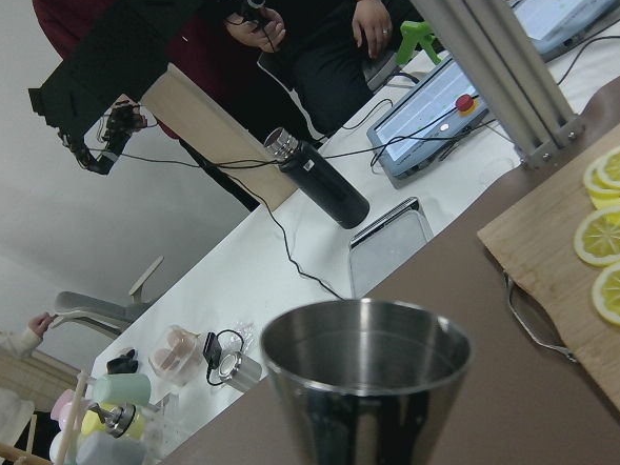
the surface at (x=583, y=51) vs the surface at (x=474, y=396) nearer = surface at (x=474, y=396)
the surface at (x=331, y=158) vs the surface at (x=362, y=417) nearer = surface at (x=362, y=417)
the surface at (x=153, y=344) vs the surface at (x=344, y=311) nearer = surface at (x=344, y=311)
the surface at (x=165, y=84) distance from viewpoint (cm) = 103
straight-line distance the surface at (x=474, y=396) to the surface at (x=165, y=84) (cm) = 87
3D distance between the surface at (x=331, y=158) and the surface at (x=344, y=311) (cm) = 97
